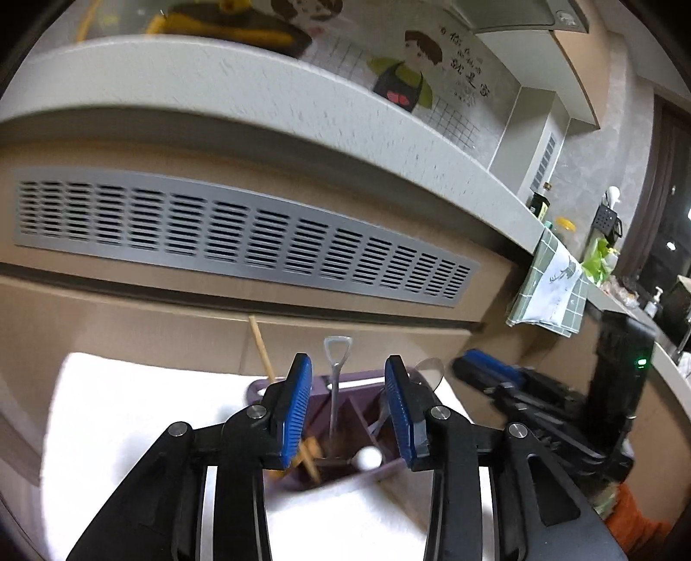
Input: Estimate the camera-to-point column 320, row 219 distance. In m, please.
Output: 0.230 metres
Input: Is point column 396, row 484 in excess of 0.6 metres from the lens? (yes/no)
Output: no
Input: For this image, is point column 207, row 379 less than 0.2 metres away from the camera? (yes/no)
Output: no
